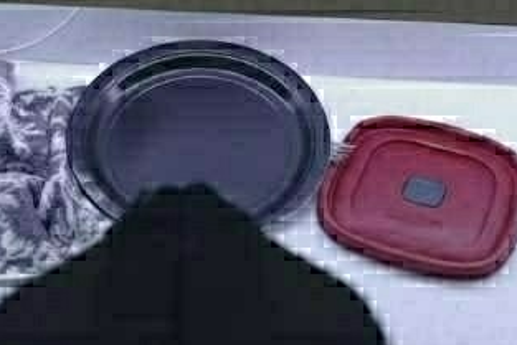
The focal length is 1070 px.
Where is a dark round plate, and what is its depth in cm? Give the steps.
Position in the image: (199, 124)
Endpoints: (68, 127), (329, 130)
Size in pixels = √((329 - 68)² + (130 - 127)²) = 261 px
Actual size ≈ 21.3 cm
Distance = focal length × actual size / size in pixels = 1070 × 21.3 / 261 = 87.3 cm
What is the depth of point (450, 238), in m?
0.805
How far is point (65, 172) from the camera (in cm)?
82.2
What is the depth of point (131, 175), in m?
0.851
